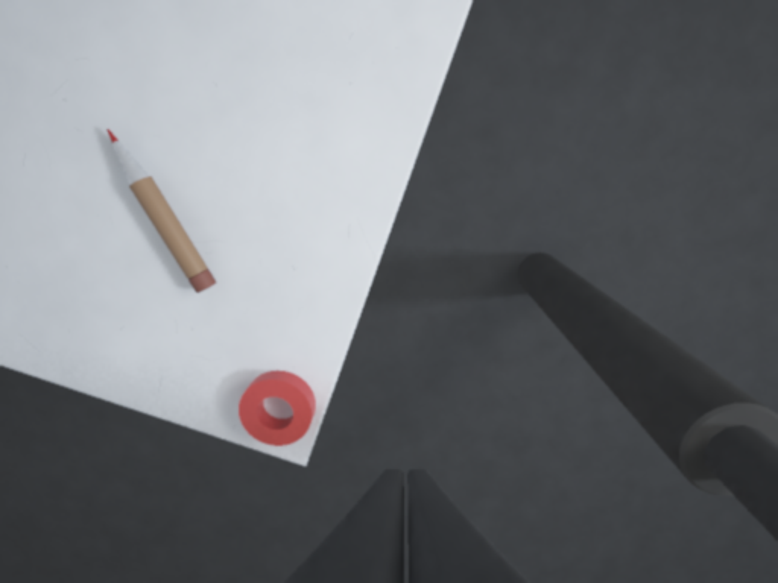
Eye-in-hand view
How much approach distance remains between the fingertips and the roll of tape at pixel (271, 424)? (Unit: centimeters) About 31.1 cm.
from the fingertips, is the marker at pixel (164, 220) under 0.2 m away No.
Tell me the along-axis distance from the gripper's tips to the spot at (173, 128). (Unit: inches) About 12.3 in.
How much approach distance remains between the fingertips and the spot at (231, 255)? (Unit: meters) About 0.317 m.
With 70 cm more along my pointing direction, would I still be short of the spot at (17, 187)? No.
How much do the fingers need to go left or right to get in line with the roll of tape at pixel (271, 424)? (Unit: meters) 0.115 m to the left.
